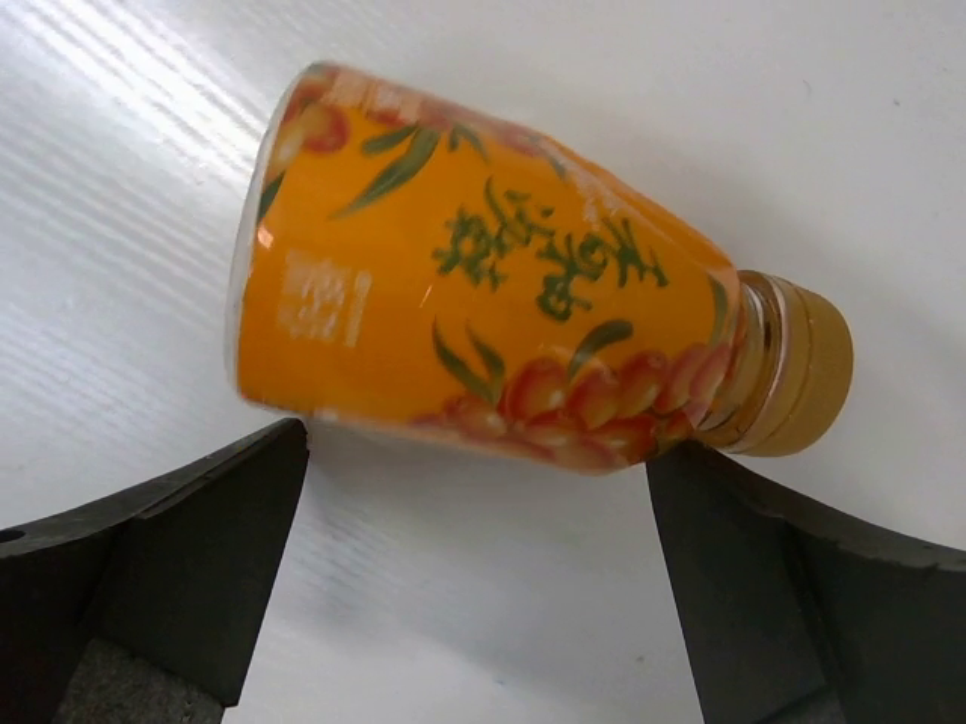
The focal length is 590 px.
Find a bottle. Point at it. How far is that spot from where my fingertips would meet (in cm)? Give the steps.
Where the fingertips would meet: pixel (473, 433), depth: about 14.9 cm
Bottle: pixel (447, 279), depth: about 8.5 cm
Ahead = object depth - fingertip depth = 8.5 - 14.9 = -6.4 cm
Right of the fingertips: about -0.1 cm
Down from the fingertips: about -3.0 cm
Total distance = sqrt(ahead^2 + right^2 + down^2) = sqrt((-6.4)^2 + (-0.1)^2 + (-3.0)^2) = 7.1 cm
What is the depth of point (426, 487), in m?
0.158
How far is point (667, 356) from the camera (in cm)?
9.7
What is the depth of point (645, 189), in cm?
14.4
